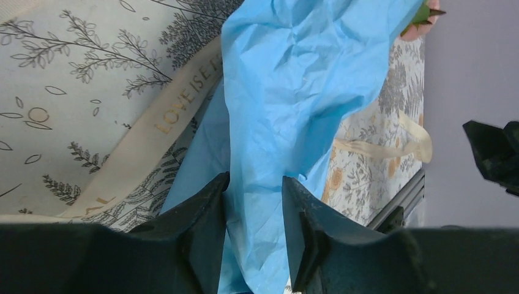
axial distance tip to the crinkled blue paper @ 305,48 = 103 mm
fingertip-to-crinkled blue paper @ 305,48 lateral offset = 36 mm right
